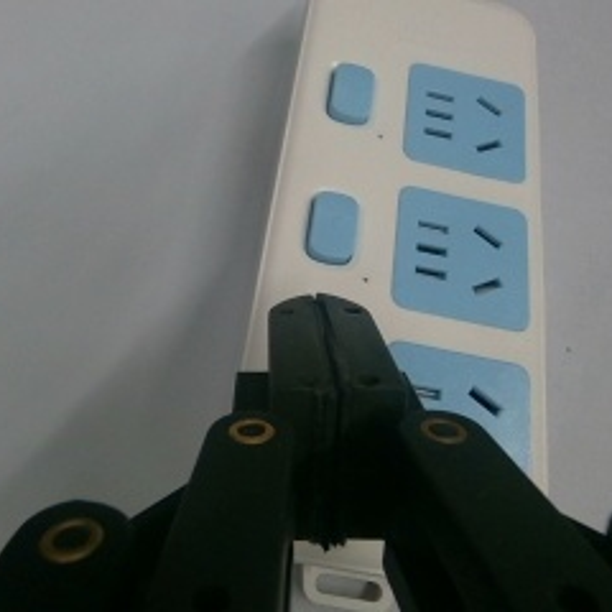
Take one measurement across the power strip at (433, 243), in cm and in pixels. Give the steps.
Actual size ~ 7.1 cm
Opposite edges: (266, 243), (541, 243)
Size in the image = 541 - 266 = 275 px
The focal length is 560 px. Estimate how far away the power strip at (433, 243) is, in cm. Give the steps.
Distance from the camera = focal length * actual size / size in the image = 560 * 7.1 / 275 = 14.5 cm
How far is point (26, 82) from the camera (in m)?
0.172
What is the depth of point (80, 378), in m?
0.144
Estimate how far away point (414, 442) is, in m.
0.070
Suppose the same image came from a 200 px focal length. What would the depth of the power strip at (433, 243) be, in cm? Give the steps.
Distance from the camera = focal length * actual size / size in the image = 200 * 7.1 / 275 = 5.2 cm
